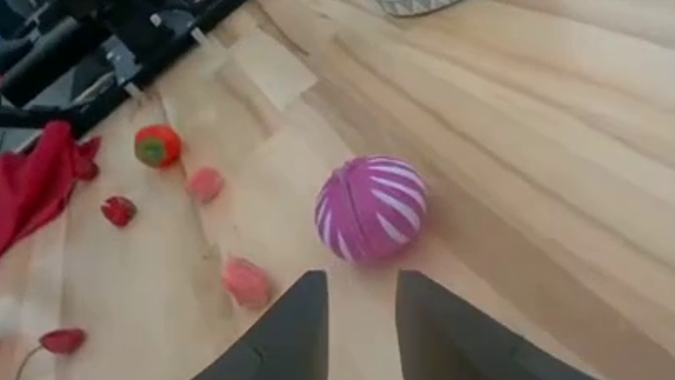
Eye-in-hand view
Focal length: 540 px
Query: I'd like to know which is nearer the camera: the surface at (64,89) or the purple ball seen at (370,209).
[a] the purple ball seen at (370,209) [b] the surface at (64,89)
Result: [a]
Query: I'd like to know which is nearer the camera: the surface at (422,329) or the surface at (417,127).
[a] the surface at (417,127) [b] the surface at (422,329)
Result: [b]
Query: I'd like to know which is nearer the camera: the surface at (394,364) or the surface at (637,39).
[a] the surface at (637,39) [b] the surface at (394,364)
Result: [b]
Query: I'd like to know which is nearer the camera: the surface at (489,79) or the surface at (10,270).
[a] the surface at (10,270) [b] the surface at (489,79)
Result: [b]
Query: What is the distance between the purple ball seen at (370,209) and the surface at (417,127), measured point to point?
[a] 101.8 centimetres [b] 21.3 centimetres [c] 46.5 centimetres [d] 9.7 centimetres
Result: [d]
